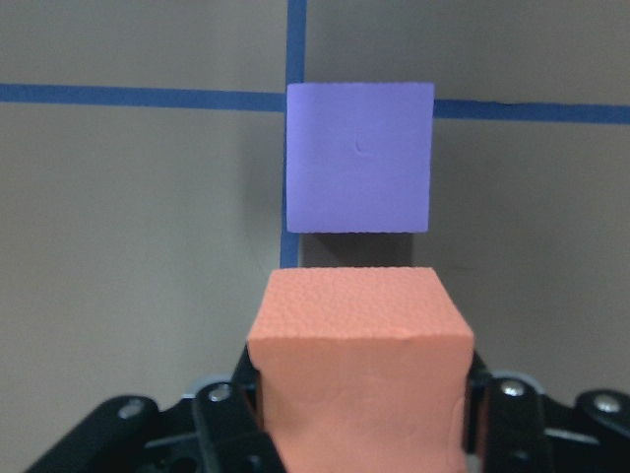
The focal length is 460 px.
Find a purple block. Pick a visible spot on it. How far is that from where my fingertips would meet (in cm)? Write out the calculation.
Where the fingertips would meet: at (356, 346), depth: about 15.9 cm
Purple block: at (357, 137), depth: about 18.6 cm
Ahead = object depth - fingertip depth = 18.6 - 15.9 = 2.7 cm
Right of the fingertips: about 0.3 cm
Down from the fingertips: about -7.8 cm
Distance = sqrt(ahead^2 + right^2 + down^2) = sqrt(2.7^2 + 0.3^2 + (-7.8)^2) = 8.3 cm
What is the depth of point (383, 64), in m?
0.243
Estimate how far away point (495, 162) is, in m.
0.249
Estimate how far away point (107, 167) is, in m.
0.255
